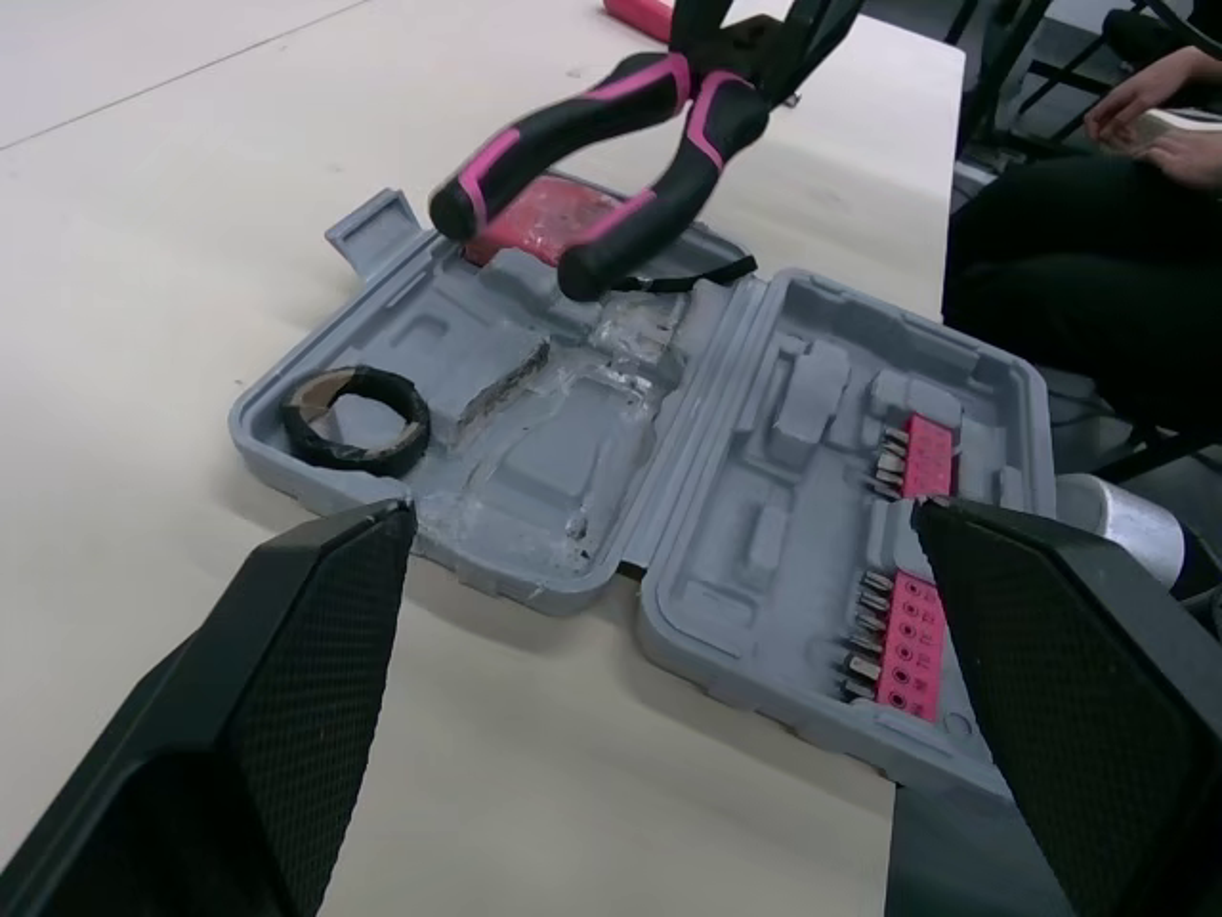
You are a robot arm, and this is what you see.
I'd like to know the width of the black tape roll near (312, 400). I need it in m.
Maybe 0.044 m.
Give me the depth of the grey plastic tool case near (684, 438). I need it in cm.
The camera is 24.9 cm from the grey plastic tool case near (684, 438).
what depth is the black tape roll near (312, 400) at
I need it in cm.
Approximately 23.2 cm.
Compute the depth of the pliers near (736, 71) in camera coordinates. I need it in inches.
About 9.0 in from the camera.
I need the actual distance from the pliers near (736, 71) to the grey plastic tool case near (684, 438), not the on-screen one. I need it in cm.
Close to 11.5 cm.
